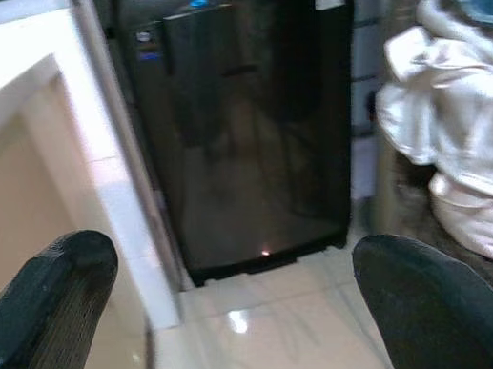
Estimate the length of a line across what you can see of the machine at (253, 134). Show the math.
True size: about 58.4 cm
Opposite edges: (136, 134), (350, 134)
Apparent size = 350 - 136 = 214 px
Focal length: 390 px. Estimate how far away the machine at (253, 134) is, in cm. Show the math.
Distance = focal length * true size / apparent size = 390 * 58.4 / 214 = 106.4 cm
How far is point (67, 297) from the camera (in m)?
0.07
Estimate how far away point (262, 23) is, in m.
0.91
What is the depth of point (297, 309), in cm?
101.7
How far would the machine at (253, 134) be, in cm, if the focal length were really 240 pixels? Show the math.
Distance = focal length * true size / apparent size = 240 * 58.4 / 214 = 65.5 cm
